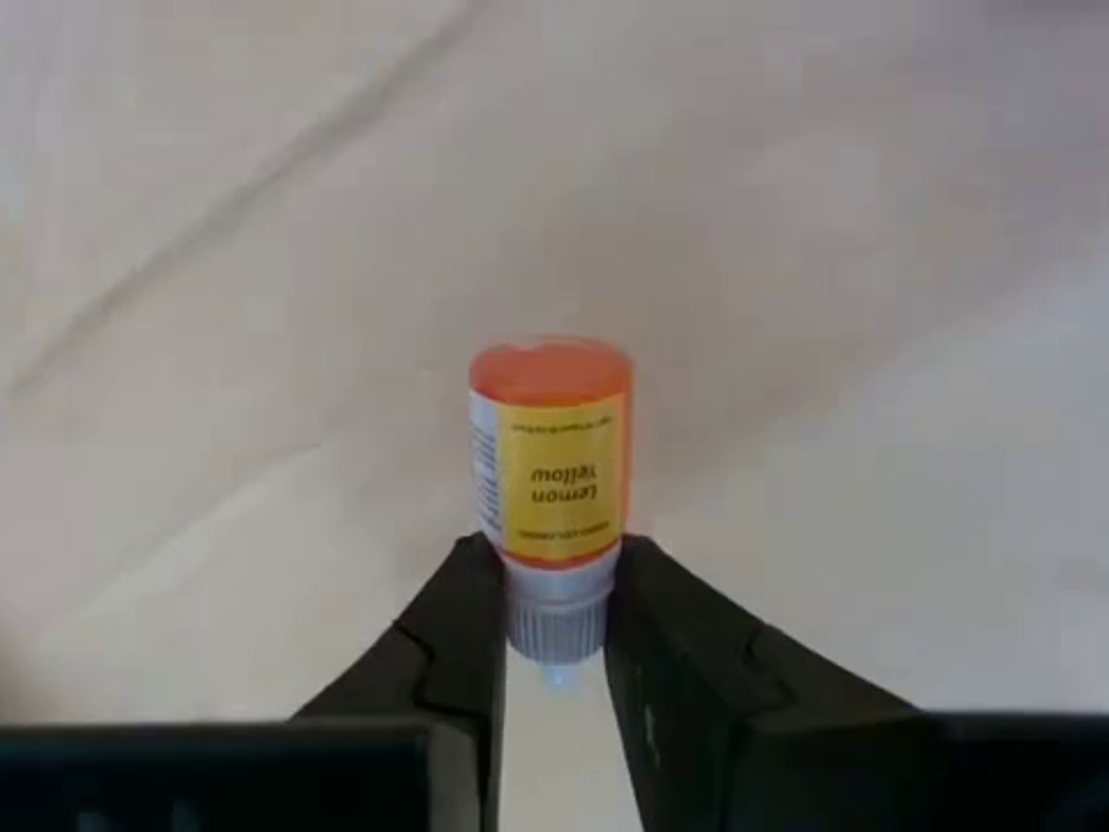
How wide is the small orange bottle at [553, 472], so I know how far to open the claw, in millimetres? Something like 17 millimetres.
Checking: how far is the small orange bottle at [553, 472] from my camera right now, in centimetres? It's about 8.3 centimetres away.
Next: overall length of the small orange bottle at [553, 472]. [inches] That's around 1.6 inches.
